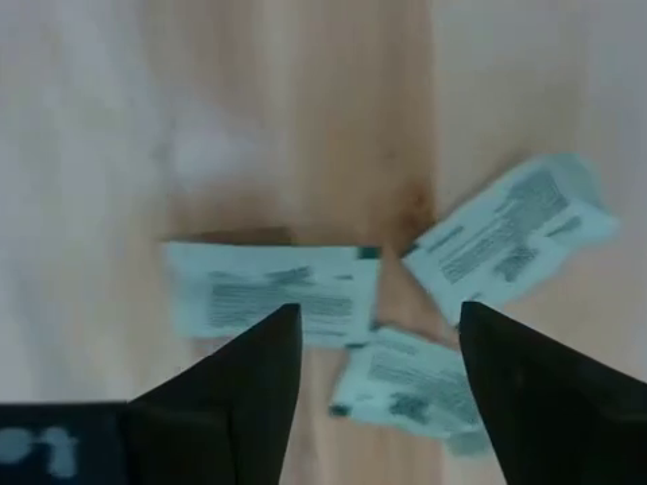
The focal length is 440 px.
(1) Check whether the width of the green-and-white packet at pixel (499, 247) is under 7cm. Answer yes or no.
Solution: yes
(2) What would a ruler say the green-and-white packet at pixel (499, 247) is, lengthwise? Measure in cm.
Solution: 5.9cm or so.
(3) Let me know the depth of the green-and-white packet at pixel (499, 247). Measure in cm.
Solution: About 12.9cm.
